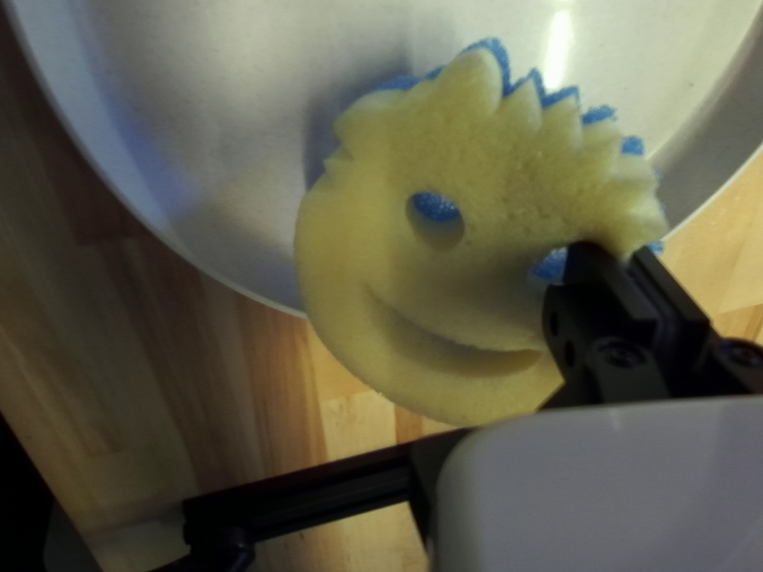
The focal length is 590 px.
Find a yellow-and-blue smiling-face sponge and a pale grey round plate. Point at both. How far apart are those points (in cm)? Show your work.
Yellow-and-blue smiling-face sponge: at (368, 261), depth ≈ 15.8 cm
Pale grey round plate: at (201, 107), depth ≈ 17.7 cm
Gap in the image plane ≈ 6.8 cm
Depth gap = 17.7 - 15.8 = 1.9 cm
Total distance = √(gap in the image plane² + depth gap²) = √(6.8² + 1.9²) = 7.1 cm
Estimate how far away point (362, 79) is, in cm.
18.6
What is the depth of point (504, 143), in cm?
13.4
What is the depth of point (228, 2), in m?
0.163
